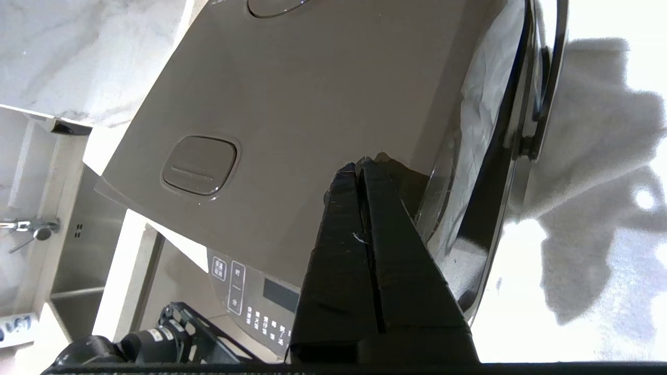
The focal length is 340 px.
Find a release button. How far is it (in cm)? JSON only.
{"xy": [201, 164], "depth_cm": 22.0}
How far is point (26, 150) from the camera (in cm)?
98.5
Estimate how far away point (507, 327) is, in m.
0.328
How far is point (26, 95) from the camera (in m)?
0.573
